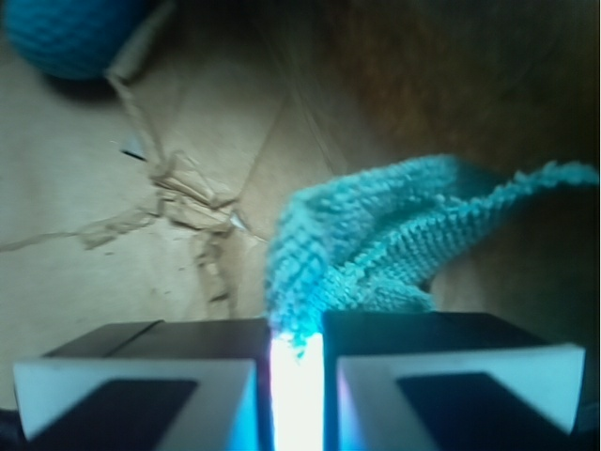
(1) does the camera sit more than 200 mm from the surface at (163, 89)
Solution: No.
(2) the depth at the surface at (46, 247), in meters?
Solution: 0.079 m.
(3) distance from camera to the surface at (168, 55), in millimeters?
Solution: 94 mm.
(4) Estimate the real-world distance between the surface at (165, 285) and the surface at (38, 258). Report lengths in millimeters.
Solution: 34 mm.
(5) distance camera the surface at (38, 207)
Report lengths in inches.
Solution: 3.2 in.
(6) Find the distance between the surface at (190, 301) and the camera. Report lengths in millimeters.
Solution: 83 mm.
